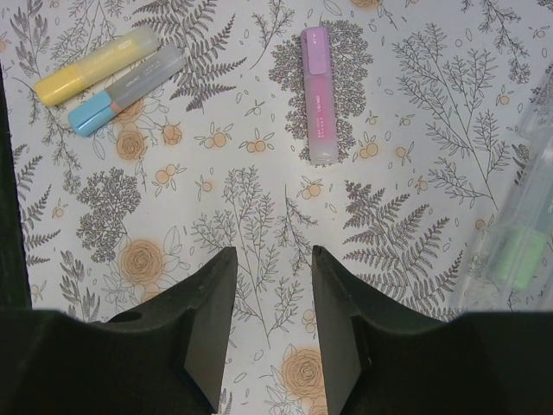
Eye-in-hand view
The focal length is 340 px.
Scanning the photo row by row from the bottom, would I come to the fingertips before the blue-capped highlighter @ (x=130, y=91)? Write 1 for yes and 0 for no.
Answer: 1
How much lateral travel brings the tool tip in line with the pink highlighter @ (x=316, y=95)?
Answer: 1.3 in to the right
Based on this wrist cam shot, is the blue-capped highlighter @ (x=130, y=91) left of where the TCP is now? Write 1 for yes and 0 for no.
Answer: 1
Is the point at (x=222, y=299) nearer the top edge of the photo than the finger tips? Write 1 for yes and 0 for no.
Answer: 0
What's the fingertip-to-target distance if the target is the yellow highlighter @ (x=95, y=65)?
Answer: 10.4 in
